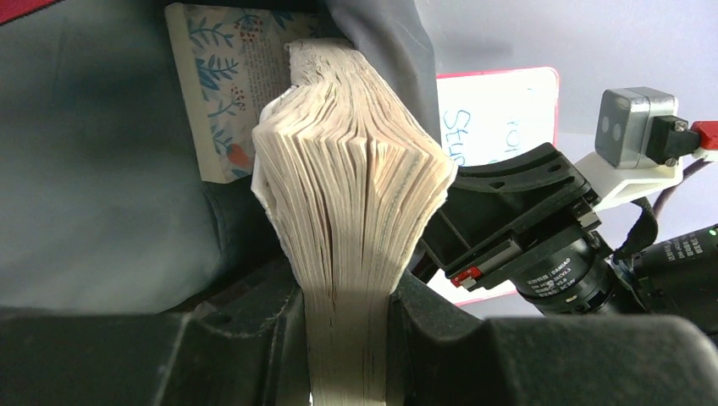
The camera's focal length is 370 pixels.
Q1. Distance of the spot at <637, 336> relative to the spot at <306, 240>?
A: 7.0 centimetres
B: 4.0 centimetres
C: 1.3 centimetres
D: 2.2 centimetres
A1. A

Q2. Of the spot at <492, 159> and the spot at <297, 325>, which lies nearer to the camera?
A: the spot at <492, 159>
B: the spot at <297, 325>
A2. B

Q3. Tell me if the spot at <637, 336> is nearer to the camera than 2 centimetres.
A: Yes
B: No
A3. B

